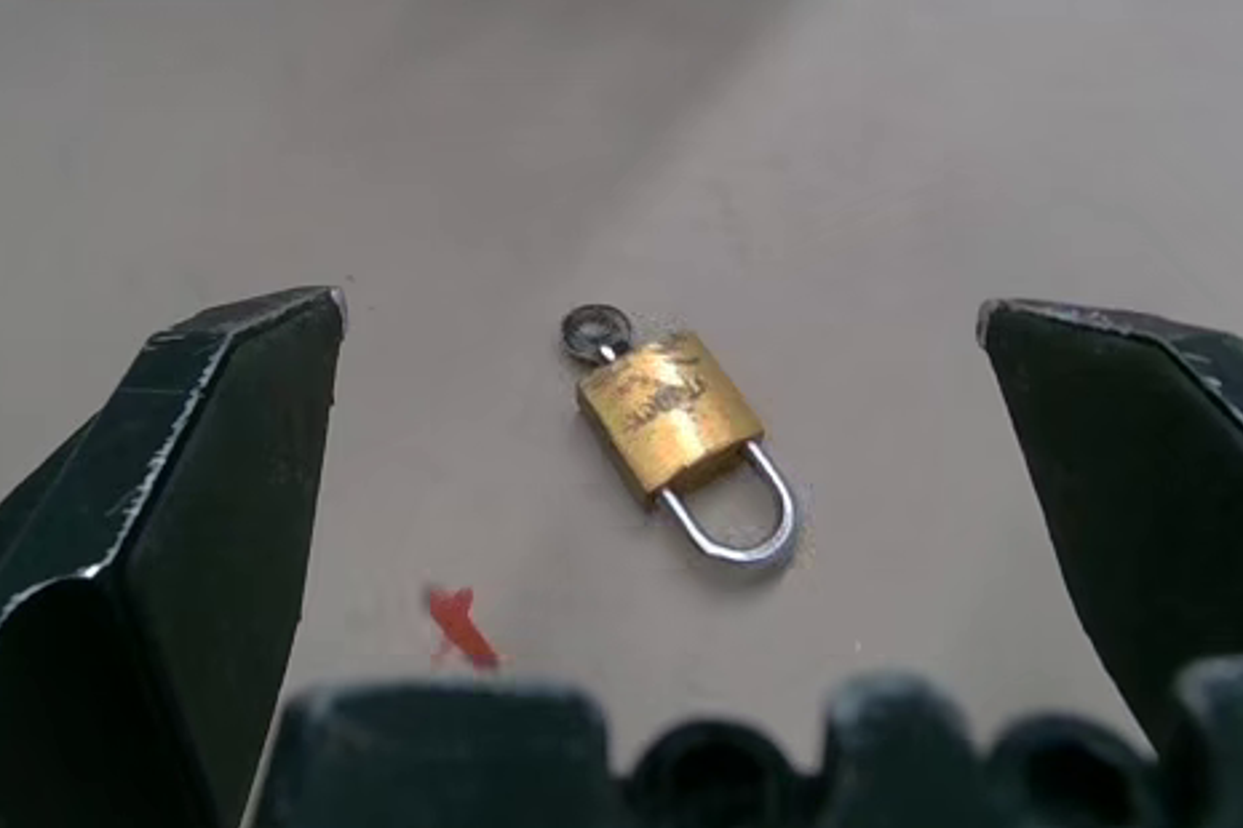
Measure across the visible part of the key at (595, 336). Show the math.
True size ≈ 1.1 cm
Endpoints: (562, 336), (632, 336)
Apparent size = 632 - 562 = 70 px
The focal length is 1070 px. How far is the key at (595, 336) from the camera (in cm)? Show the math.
Distance = focal length · true size / apparent size = 1070 · 1.1 / 70 = 16.8 cm
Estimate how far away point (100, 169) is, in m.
0.192
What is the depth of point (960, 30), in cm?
22.7
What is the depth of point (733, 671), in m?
0.143
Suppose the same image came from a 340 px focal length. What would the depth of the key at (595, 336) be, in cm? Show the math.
Distance = focal length · true size / apparent size = 340 · 1.1 / 70 = 5.3 cm
